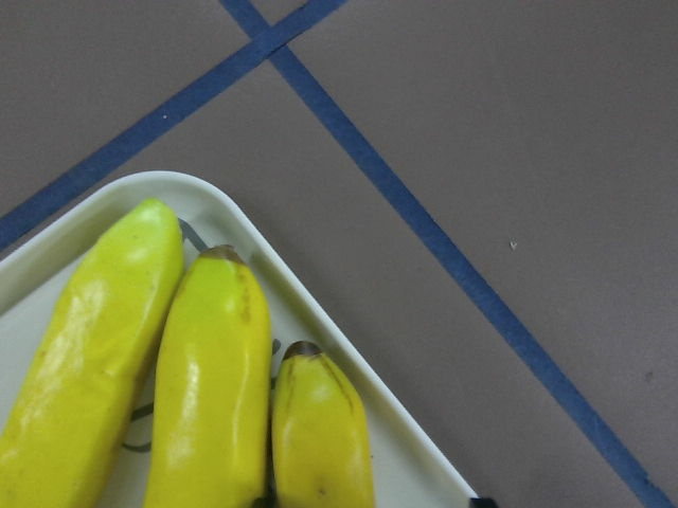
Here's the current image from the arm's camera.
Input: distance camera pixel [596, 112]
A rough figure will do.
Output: 215 mm
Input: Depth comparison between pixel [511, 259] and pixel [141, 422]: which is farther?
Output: pixel [511, 259]
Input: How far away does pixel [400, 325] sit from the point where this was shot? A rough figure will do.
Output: 194 mm
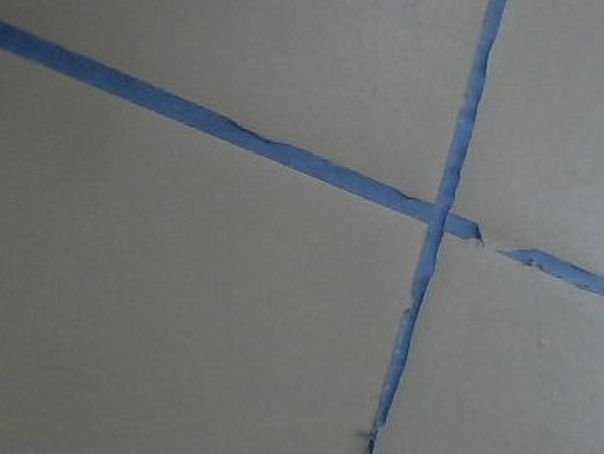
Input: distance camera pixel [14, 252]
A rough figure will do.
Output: 321 mm
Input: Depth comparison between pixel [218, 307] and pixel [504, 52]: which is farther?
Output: pixel [504, 52]
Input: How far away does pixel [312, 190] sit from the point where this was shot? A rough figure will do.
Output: 376 mm
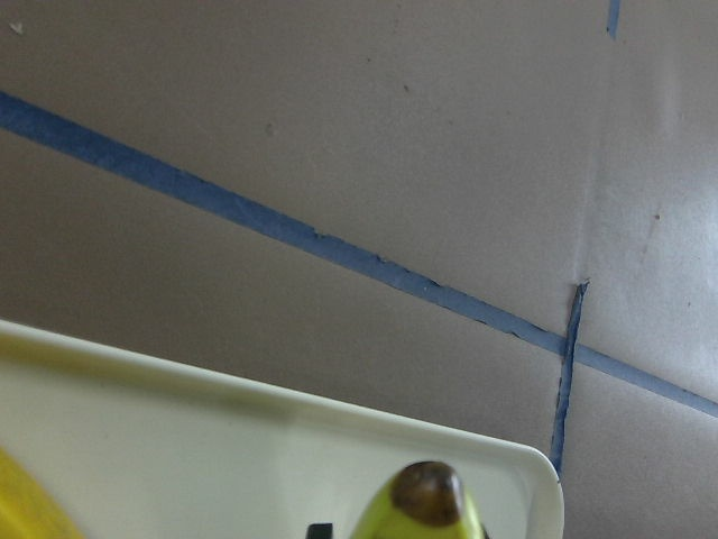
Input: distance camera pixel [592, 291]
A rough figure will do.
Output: 300 mm
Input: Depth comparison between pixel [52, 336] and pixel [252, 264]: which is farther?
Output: pixel [252, 264]
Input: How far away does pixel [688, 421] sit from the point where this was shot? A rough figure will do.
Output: 356 mm
